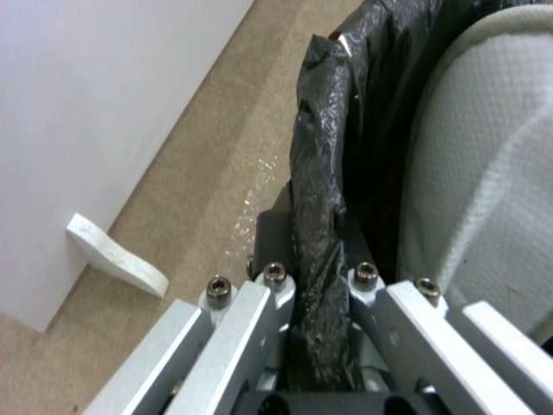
which nearer the surface at (105,321) or the surface at (158,208): the surface at (105,321)
the surface at (425,228) depth: 15.6 centimetres
less depth (the surface at (72,260) vs the surface at (261,108)): the surface at (72,260)
the surface at (95,229) or the surface at (474,256) farther away: the surface at (95,229)
the surface at (261,108) ↔ the surface at (105,321) distance: 48.3 centimetres
